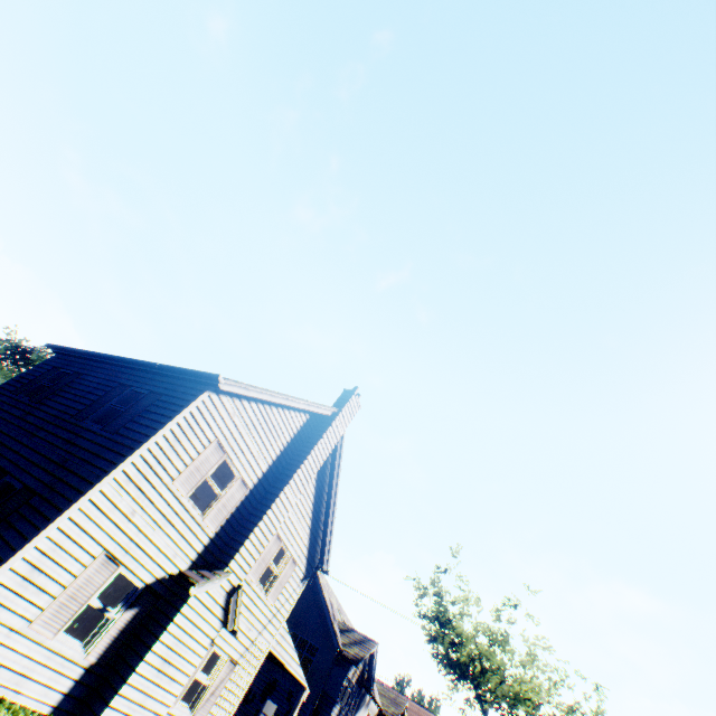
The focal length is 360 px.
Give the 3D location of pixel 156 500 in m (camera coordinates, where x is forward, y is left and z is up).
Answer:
(9.12, 5.14, -3.63)

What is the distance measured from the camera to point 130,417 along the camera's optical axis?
983 cm

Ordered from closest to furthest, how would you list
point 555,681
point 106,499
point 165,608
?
1. point 106,499
2. point 165,608
3. point 555,681

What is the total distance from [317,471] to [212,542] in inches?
203

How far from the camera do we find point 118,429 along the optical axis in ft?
31.2

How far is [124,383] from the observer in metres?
11.7

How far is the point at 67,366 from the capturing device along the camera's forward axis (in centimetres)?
1398

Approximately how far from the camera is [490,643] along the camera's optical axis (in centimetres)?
2791

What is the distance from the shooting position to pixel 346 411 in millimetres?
15500

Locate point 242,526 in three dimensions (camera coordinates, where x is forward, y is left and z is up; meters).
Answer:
(11.62, 3.76, -5.46)

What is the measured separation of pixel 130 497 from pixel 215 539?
11.0 ft

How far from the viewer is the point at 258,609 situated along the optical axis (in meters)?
12.8

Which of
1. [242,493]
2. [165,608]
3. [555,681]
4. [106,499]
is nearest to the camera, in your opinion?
[106,499]

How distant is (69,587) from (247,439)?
5240 millimetres

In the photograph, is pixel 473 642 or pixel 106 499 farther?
pixel 473 642

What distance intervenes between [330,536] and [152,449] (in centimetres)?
959

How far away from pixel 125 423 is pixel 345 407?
8107 millimetres

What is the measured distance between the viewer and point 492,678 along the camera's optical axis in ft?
93.4

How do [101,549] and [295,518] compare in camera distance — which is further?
[295,518]

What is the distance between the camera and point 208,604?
33.2 feet

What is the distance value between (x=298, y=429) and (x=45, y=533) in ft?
25.3

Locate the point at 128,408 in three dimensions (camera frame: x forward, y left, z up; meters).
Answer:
(10.25, 6.58, -1.46)

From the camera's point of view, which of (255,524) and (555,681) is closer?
(255,524)
